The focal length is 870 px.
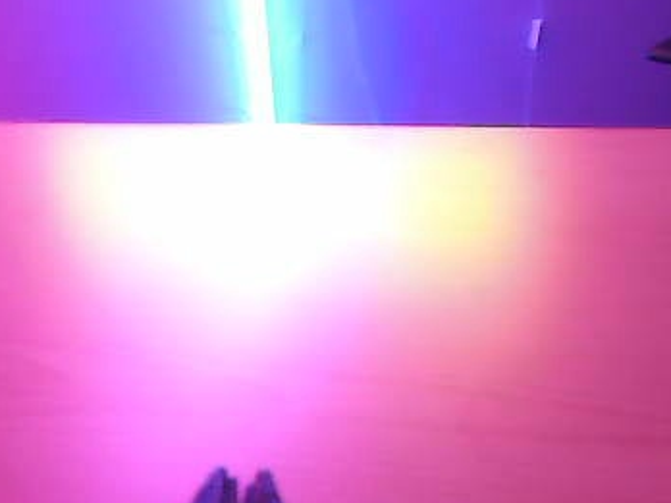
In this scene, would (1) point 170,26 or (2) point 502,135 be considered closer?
(2) point 502,135

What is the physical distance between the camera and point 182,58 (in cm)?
204.1

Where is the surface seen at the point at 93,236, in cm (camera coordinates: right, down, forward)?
(-16.4, -1.1, 59.5)

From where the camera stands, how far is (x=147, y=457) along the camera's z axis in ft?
1.283

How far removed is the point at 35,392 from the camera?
0.440 meters

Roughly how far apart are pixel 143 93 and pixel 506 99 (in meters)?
0.867

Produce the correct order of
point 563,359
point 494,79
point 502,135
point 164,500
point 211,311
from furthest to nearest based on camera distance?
point 494,79 > point 502,135 > point 211,311 > point 563,359 > point 164,500

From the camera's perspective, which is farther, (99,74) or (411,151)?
(99,74)

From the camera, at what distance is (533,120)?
1.926 metres

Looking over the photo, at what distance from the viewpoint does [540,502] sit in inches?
13.87

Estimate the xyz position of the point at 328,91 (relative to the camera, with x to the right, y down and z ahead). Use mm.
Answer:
(-16, -372, 2015)

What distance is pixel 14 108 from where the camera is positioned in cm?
218.4

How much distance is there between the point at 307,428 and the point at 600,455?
12.5 centimetres

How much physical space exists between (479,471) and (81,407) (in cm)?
18.8

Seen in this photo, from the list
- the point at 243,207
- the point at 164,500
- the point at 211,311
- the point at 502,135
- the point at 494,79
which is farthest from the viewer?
the point at 494,79

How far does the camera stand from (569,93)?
187.6 cm

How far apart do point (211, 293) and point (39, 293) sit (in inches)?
4.15

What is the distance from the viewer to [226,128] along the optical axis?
0.782 m

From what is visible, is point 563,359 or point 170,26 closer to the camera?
point 563,359

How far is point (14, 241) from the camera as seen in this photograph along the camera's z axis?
1.957 ft

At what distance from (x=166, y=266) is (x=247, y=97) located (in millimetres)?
1550

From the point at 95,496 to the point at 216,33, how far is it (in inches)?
68.47

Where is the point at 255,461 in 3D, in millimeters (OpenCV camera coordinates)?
(-34, 89, 384)
